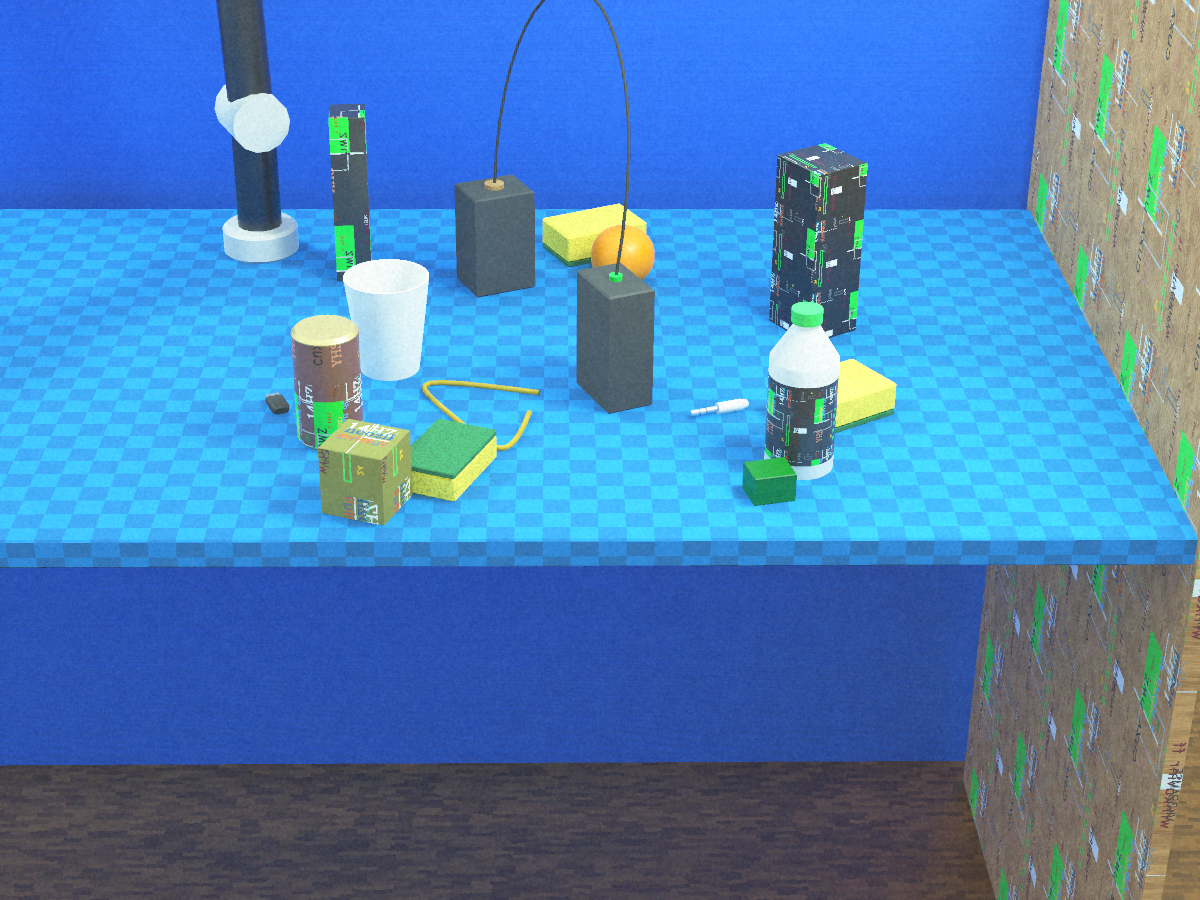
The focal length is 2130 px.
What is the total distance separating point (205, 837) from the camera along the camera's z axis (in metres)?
2.998

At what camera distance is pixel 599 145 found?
269.8 centimetres

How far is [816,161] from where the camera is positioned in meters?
2.276

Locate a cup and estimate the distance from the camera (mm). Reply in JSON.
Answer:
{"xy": [388, 315], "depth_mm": 2203}

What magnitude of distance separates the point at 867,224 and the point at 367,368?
0.721 m

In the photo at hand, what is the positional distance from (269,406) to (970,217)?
96.4 cm

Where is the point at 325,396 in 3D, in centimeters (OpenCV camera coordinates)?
(-26.7, -5.2, 207.9)

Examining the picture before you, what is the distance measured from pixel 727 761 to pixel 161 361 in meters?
1.229

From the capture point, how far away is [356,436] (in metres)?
1.991

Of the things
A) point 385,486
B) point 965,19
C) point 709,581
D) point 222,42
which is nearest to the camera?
point 385,486

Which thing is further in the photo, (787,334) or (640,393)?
(640,393)

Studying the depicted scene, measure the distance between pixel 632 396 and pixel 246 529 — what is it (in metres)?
0.437

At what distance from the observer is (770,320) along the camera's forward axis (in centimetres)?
238.6

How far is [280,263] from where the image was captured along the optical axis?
2.518m

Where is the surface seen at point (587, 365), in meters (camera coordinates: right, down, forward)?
(-0.013, -0.087, 2.209)

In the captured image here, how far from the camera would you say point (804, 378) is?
2.017 metres

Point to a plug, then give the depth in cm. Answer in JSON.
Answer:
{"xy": [277, 403], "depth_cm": 218.3}

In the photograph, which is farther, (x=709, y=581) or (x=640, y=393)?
(x=709, y=581)

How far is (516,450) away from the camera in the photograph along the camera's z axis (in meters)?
2.117
